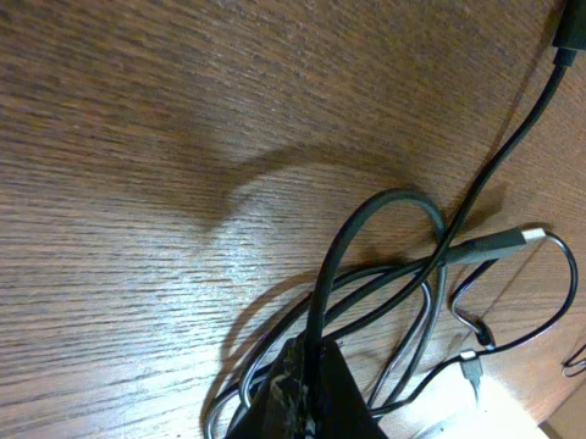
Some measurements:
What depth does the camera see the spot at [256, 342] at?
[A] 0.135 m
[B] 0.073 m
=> A
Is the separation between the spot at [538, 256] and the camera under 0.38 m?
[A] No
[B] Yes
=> B
